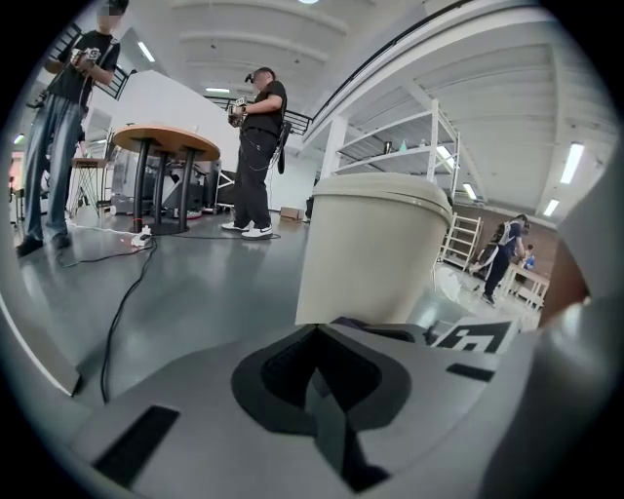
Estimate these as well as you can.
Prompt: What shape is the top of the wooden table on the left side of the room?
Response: The tabletop is round.

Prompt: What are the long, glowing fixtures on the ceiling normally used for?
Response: They are used to light up the room.

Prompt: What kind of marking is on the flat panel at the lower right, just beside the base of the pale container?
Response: It has a black-and-white blocky pattern, like a printed square marker.

Prompt: what depth is the spot at (375, 249) at
Tell me briefly.
Response: That's 20.4 centimetres.

